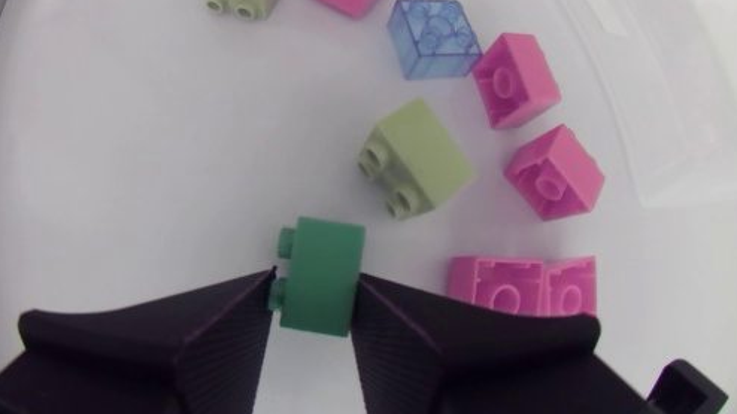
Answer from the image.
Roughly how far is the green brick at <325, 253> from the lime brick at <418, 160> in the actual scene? 39 millimeters
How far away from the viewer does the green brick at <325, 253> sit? 95 millimeters
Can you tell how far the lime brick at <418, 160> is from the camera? 101 millimeters
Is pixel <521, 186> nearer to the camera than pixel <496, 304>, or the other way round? Pixel <496, 304>
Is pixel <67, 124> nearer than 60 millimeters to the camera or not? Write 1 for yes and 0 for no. 0
